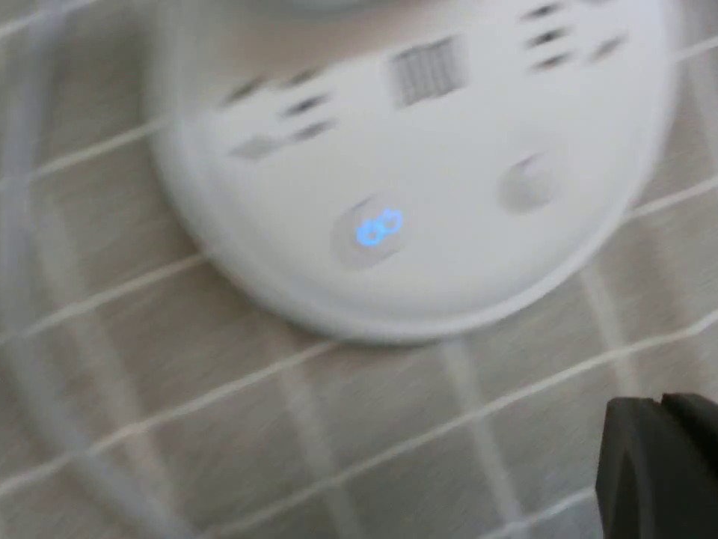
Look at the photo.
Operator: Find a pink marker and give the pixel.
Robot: I can't see the pink marker here.
